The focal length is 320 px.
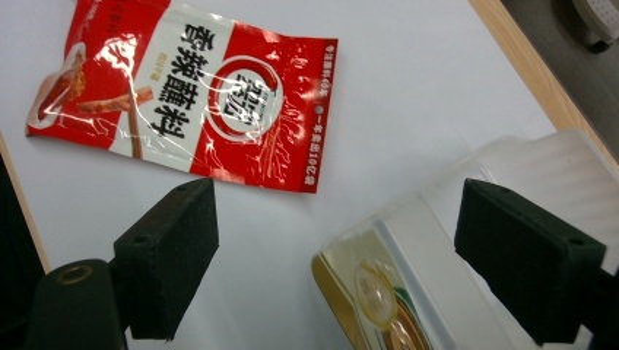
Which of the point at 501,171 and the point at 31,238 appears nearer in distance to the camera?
the point at 31,238

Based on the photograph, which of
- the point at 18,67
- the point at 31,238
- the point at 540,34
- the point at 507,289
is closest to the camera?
the point at 507,289

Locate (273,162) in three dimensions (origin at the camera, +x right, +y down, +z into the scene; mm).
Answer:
(-29, -10, 260)

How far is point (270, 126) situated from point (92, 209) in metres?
0.15

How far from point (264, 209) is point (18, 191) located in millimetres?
169

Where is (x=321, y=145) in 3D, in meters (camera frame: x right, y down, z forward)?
(0.011, -0.025, 0.265)

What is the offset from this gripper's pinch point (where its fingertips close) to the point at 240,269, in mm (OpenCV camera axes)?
(-60, 64, 124)

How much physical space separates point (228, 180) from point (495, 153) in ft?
0.80

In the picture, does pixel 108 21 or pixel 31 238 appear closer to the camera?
pixel 31 238

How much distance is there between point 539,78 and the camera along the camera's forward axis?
16.49 inches

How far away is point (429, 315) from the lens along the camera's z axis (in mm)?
258

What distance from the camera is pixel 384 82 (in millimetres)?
325

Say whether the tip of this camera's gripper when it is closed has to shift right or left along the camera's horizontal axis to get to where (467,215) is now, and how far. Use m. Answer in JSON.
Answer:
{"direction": "right", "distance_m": 0.039}

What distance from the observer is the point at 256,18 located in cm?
30.9

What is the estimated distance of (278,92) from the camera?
0.28 m

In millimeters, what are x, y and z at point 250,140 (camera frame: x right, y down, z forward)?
(-49, -28, 264)

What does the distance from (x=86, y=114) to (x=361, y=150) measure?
22.1 cm

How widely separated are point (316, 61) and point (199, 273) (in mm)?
251

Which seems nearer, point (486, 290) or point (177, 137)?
point (177, 137)

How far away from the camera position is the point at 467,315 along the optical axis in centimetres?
26.8

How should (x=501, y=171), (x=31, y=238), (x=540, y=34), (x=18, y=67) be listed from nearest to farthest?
(x=31, y=238) < (x=18, y=67) < (x=501, y=171) < (x=540, y=34)

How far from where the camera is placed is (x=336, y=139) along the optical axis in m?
0.29

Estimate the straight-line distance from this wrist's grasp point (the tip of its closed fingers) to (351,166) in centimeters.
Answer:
17.7

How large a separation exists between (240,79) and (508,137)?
23.9 centimetres

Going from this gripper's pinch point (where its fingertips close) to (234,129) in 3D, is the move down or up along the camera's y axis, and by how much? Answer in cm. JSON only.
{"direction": "up", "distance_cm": 4.5}

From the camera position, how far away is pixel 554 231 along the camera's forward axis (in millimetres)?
68

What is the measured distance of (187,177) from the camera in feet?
0.81
